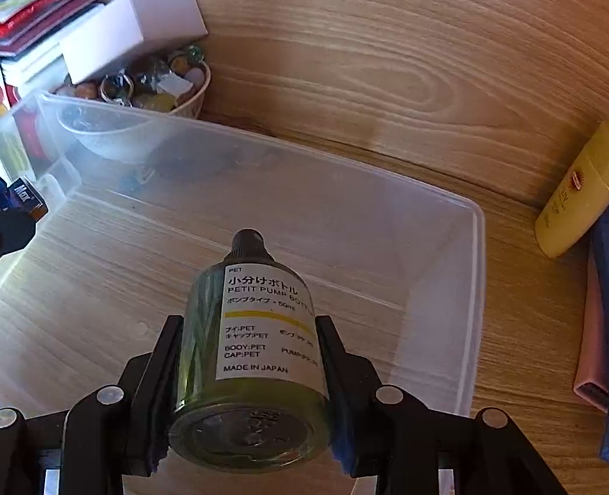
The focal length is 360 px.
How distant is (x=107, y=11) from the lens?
151 millimetres

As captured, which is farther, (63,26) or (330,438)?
(63,26)

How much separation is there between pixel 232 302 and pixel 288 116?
0.661 ft

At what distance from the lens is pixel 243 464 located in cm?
8.6

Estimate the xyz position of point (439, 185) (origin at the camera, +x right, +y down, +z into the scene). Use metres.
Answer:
(0.100, -0.044, 0.252)

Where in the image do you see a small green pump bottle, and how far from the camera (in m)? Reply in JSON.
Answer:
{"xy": [251, 358], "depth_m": 0.079}

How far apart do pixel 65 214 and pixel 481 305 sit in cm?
24.0

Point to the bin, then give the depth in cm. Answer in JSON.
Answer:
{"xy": [474, 270], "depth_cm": 11.9}

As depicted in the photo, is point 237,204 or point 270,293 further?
point 237,204

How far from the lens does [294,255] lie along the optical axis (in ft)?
0.660

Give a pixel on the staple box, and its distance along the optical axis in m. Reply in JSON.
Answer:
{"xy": [23, 194], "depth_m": 0.124}

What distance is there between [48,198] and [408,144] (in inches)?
10.09

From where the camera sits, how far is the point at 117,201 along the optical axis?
211 mm

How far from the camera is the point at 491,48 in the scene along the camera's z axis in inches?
6.97

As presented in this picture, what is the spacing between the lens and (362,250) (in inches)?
7.08

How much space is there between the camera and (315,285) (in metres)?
0.193

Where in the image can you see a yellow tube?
(580, 199)

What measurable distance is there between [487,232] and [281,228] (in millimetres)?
145

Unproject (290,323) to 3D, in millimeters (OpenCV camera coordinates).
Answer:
(-3, 19, 92)

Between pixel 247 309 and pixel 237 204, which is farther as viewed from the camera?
pixel 237 204

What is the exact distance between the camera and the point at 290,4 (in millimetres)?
193
